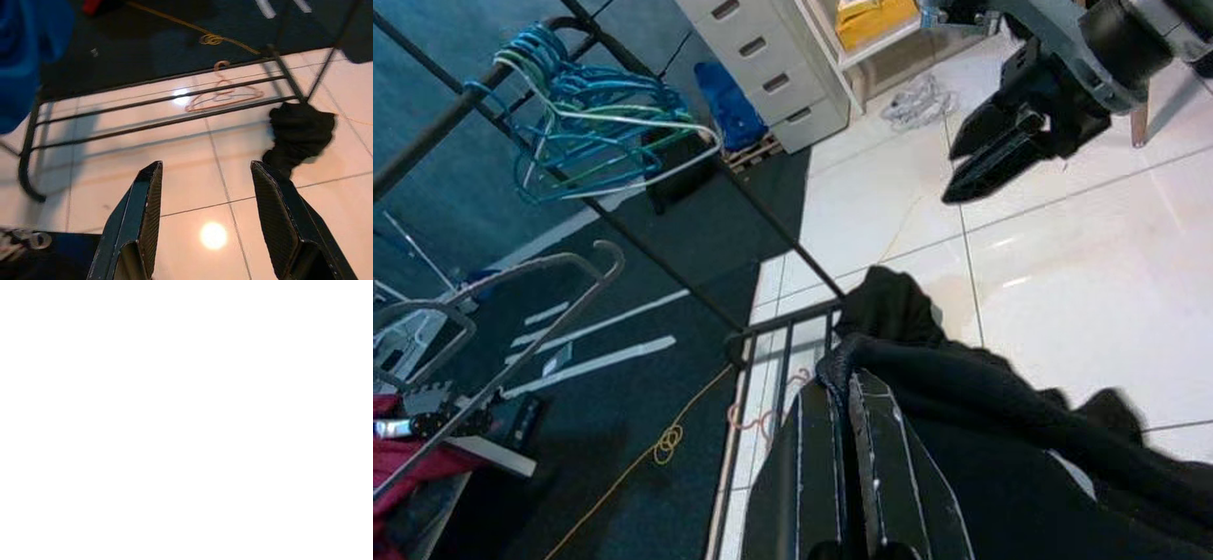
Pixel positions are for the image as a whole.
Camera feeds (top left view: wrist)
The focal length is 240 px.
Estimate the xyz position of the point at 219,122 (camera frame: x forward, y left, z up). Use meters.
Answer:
(0.979, -0.128, 0.054)

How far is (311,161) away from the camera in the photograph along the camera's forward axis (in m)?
0.910

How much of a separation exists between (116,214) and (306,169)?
3.112 ft

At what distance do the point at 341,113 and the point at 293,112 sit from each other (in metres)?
0.342

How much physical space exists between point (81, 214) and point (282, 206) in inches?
34.46

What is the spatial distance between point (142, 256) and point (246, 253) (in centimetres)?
78.0

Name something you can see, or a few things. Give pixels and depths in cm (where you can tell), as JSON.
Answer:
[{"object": "pink hanger", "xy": [224, 96]}, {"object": "small black cloth", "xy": [300, 134], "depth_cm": 83.4}]

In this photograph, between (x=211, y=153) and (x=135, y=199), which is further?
(x=211, y=153)

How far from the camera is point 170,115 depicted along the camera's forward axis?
1.007 m

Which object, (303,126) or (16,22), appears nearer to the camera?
(16,22)

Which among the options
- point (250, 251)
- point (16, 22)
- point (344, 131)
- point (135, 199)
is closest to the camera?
point (135, 199)

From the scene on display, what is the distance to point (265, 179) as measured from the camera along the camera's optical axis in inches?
3.72

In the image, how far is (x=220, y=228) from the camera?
2.560ft

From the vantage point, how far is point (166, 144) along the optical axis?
36.80 inches

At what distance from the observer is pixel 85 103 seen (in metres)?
1.064

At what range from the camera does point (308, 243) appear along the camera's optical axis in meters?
0.066

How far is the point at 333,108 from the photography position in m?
1.038

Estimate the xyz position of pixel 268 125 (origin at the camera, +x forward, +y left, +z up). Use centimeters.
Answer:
(96.8, -33.0, 4.4)
